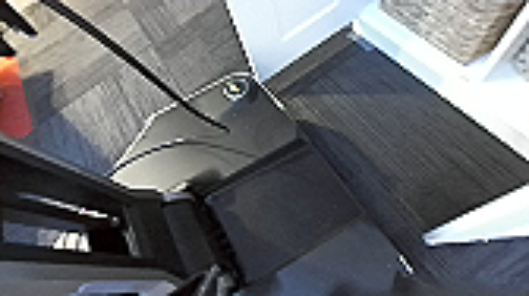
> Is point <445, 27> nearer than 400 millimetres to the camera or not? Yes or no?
No
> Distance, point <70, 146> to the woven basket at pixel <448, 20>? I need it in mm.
About 1274 millimetres
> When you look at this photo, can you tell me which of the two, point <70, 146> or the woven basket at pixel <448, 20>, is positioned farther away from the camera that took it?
Point <70, 146>
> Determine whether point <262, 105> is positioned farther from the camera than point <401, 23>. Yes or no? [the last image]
No
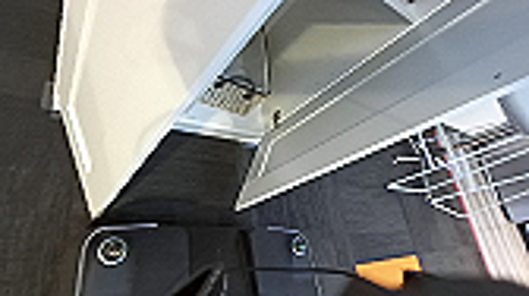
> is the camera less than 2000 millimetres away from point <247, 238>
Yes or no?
Yes
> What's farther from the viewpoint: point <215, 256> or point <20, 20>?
Point <20, 20>
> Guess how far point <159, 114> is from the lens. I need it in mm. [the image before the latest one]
About 626 millimetres
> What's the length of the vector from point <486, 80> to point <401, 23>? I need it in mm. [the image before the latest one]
About 268 millimetres
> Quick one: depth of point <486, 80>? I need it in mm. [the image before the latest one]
About 649 millimetres
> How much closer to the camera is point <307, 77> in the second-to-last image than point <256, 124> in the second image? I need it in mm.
339 millimetres
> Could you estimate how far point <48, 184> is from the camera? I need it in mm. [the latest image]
About 795 millimetres
